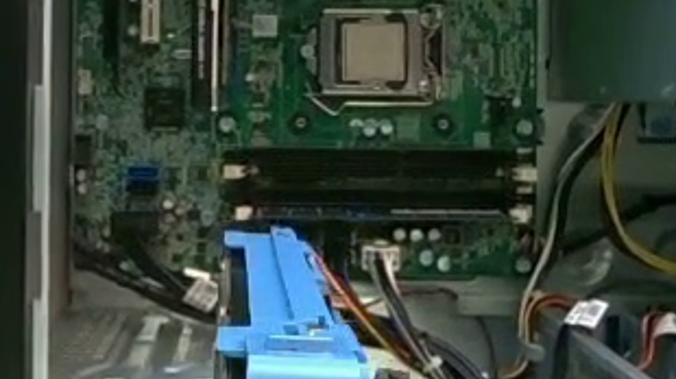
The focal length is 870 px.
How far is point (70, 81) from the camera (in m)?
0.455
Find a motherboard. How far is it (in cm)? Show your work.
Location: (306, 31)
Opposite edges: (76, 38), (538, 60)
Apparent span = sqrt((538 - 76)^2 + (60 - 38)^2) = 463 px
Real span ≈ 24.4 cm
Depth = focal length * real span / apparent span = 870 * 24.4 / 463 = 45.8 cm
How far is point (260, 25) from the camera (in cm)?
45.5
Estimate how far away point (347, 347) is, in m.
0.148
